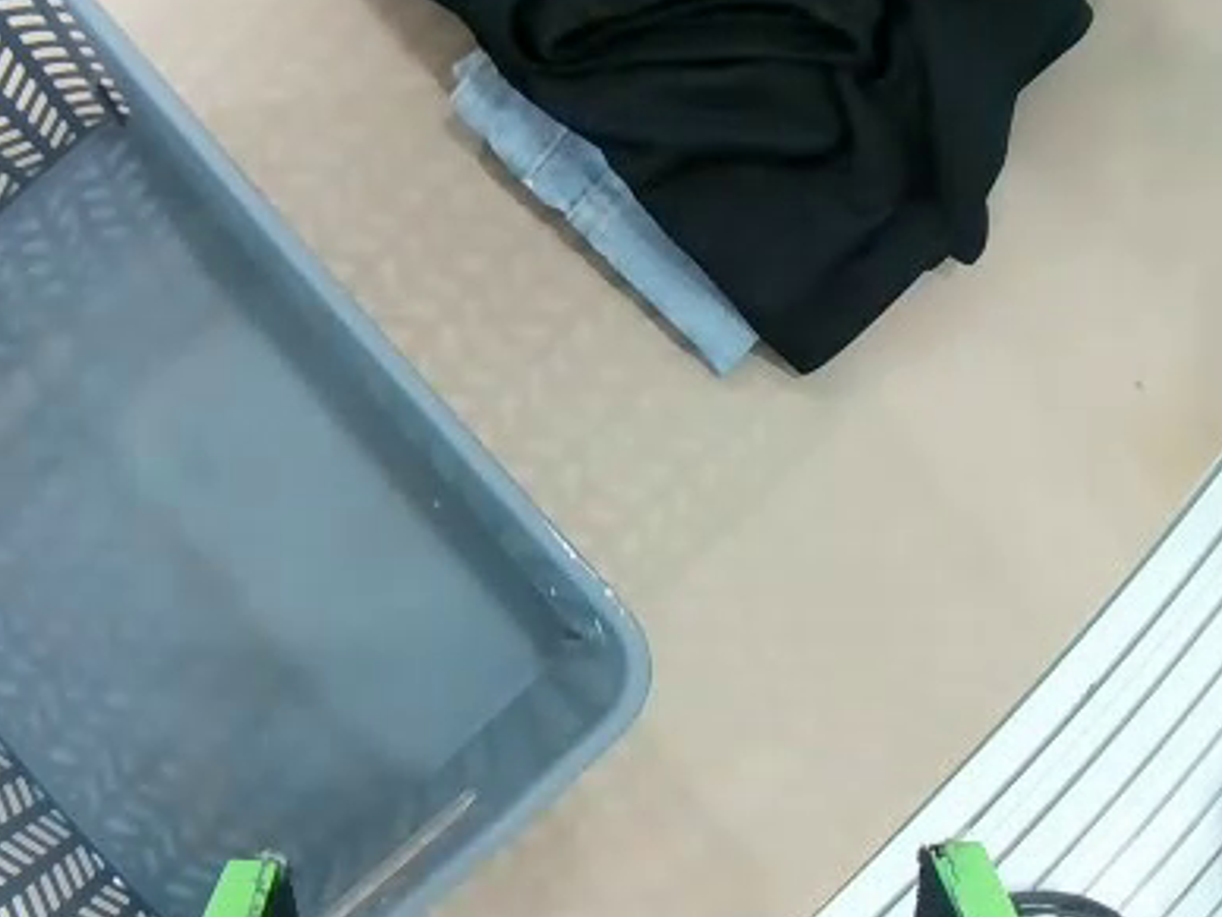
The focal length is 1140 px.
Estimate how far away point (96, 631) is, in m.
0.410
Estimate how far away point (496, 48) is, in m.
0.364
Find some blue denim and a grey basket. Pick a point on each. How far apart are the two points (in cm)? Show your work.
Blue denim: pixel (552, 159), depth ≈ 40.5 cm
Grey basket: pixel (96, 553), depth ≈ 41.0 cm
Offset across the image ≈ 22.8 cm
Depth offset = 41.0 - 40.5 = 0.5 cm
Straight-line distance = sqrt(offset across the image^2 + depth offset^2) = sqrt(22.8^2 + 0.5^2) = 22.8 cm
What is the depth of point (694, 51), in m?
0.368
